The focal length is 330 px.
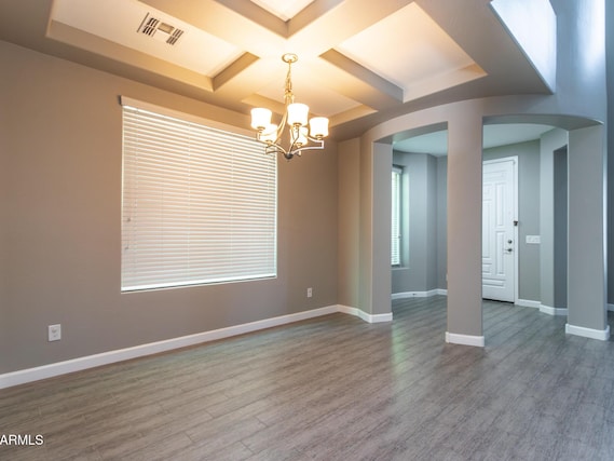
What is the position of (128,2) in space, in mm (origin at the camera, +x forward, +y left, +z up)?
(2269, 1222, 1566)

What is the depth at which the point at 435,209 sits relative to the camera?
6.44 meters

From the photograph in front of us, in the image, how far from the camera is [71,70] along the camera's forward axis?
2812 mm

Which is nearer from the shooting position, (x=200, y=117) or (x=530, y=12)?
(x=530, y=12)

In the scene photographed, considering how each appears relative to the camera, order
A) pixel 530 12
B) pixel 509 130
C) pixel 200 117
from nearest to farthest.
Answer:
pixel 530 12, pixel 200 117, pixel 509 130

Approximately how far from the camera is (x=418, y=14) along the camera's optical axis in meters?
2.36

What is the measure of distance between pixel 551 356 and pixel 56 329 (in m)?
4.48

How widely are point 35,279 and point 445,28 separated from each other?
3.63 metres

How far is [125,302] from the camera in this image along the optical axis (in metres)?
3.09

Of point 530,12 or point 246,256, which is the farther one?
point 246,256

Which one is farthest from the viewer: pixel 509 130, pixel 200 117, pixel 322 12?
pixel 509 130

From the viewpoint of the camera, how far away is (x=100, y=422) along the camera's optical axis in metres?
2.08

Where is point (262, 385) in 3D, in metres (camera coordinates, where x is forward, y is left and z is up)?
(2.57, 0.34, -1.22)

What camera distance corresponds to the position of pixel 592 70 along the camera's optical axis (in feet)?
11.9

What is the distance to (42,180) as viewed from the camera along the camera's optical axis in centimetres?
269

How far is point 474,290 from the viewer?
3.46 m

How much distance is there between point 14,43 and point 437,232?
640 centimetres

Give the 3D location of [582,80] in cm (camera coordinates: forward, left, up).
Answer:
(348, -296, 161)

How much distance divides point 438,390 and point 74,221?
3270mm

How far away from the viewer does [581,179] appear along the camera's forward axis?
3705 millimetres

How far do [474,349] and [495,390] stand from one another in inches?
36.2

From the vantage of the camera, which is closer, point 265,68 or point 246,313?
point 265,68

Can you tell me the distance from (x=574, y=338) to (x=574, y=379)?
130 centimetres
